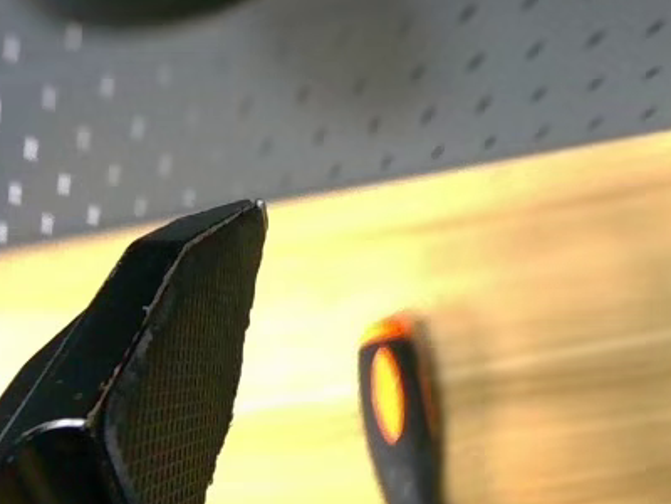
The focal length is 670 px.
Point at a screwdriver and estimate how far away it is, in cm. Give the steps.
Pixel: (403, 420)
Edge pixels: (370, 446), (441, 435)
Span in pixels = √((441 − 370)² + (446 − 435)²) = 72 px
Actual span ≈ 2.7 cm
Distance from the camera = focal length × actual span / span in pixels = 670 × 2.7 / 72 = 25.1 cm
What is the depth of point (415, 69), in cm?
30.1
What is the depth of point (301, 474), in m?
0.240
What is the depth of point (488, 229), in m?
0.295
